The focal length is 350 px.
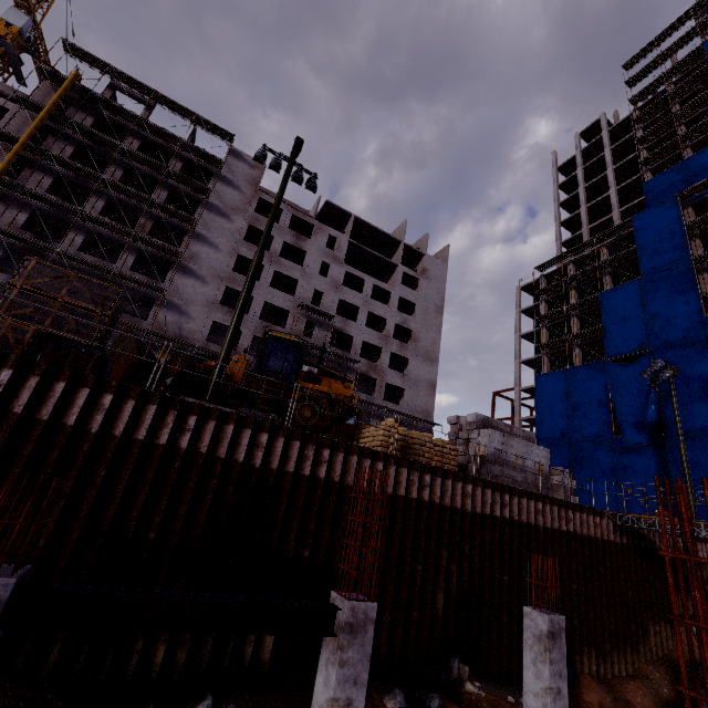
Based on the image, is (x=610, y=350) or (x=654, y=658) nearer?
(x=654, y=658)

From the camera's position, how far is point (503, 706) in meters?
9.29

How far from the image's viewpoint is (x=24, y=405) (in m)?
7.92

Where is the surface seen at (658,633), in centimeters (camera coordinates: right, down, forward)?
(1398, 1281, 1623)

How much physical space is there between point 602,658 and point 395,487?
38.5 feet

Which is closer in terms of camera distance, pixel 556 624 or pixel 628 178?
pixel 556 624

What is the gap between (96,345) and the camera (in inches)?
381

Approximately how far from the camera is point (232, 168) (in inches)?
1551

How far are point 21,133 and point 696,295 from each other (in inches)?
2375

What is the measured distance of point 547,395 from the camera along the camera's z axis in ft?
133

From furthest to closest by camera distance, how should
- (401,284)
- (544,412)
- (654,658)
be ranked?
(401,284) → (544,412) → (654,658)

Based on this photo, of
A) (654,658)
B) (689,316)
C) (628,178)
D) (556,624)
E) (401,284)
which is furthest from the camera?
(628,178)

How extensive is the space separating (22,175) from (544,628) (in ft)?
145

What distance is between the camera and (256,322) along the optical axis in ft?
118

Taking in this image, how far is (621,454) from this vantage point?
32125 mm

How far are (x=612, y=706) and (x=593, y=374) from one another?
3081cm

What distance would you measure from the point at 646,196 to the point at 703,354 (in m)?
23.7

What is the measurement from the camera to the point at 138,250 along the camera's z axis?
32.5 meters

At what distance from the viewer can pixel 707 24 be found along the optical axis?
4397 centimetres

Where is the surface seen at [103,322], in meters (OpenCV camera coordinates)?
(-7.00, -0.88, 9.88)

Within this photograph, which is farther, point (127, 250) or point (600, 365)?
point (600, 365)

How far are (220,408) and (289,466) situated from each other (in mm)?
2578

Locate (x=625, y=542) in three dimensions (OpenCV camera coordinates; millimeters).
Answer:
(12898, 8958, 16812)
